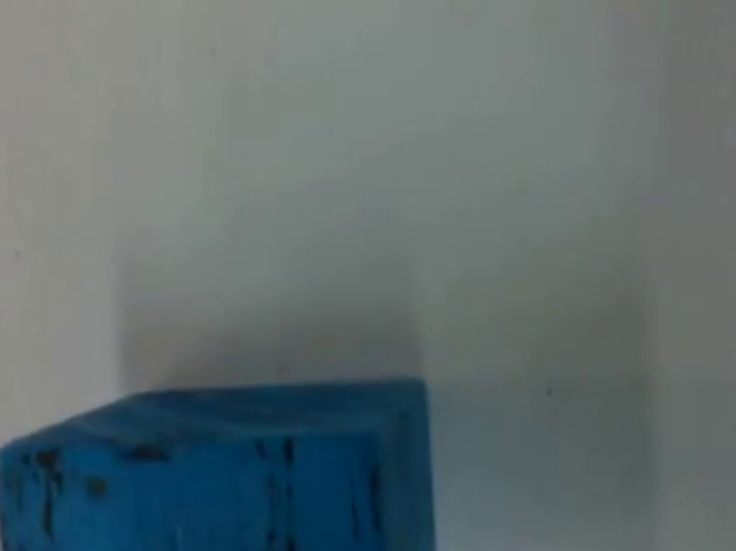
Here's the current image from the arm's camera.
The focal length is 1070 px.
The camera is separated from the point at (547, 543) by 0.17 meters.
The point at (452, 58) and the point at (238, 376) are 0.06 meters apart.
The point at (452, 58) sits 0.18 meters from the camera.
